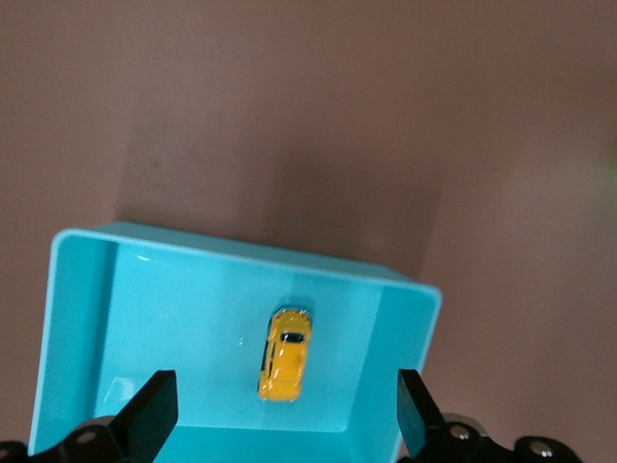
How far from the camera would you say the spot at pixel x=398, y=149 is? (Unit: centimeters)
41.2 centimeters

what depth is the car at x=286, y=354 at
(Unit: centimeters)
38.8 centimeters

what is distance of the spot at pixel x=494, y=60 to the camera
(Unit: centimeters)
41.6 centimeters

